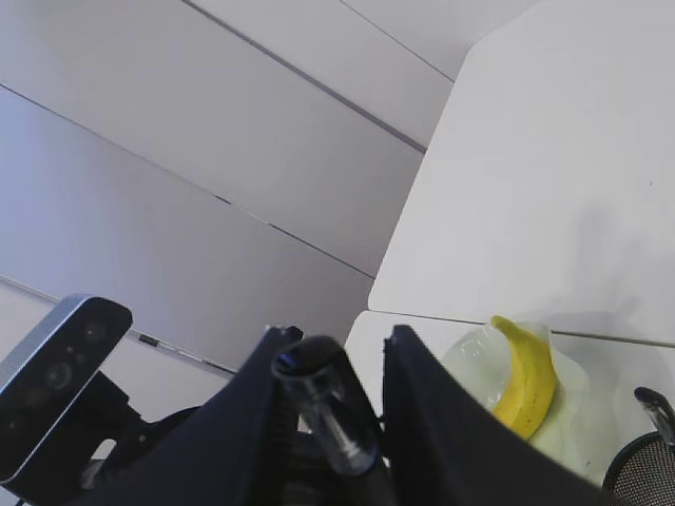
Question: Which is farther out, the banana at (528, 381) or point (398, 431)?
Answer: The banana at (528, 381) is further away.

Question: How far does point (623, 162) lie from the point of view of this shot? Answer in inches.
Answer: Approximately 22.7 in.

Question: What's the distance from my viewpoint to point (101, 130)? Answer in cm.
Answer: Roughly 132.0 cm from the viewpoint.

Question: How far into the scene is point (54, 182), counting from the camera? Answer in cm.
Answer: That's 127.5 cm.

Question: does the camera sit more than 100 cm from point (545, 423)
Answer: Nope.

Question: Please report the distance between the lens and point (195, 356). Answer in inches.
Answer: About 53.8 in from the camera.

